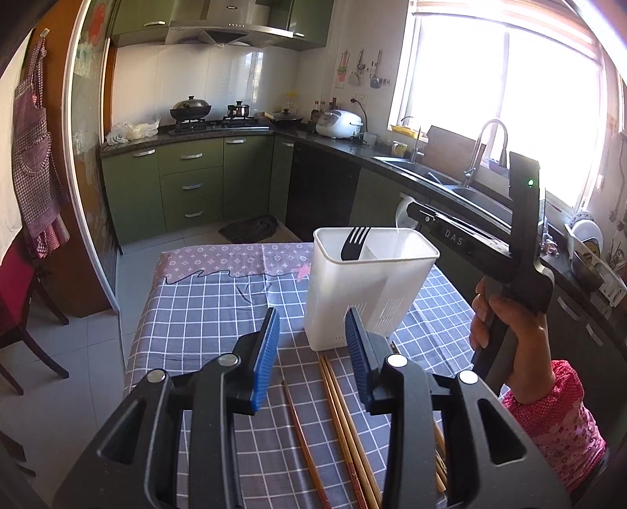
the spot at (148, 129) depth (from camera) = 1.24 m.
the spot at (301, 60) camera depth = 1.79 m.
camera-to-spot at (202, 80) distance = 1.47 m.
the spot at (395, 106) to the spot at (148, 129) dist = 1.78 m.
